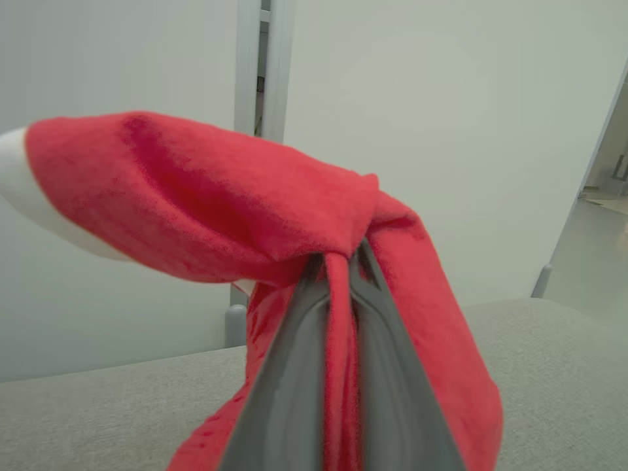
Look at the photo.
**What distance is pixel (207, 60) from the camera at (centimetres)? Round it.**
about 46 centimetres

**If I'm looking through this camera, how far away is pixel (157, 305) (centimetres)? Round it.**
about 57 centimetres

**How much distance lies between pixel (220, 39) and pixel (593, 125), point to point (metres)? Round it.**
about 0.95 metres

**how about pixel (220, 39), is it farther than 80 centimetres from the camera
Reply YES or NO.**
NO

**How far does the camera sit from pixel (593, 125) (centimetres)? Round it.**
about 79 centimetres

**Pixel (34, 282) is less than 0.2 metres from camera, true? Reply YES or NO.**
NO

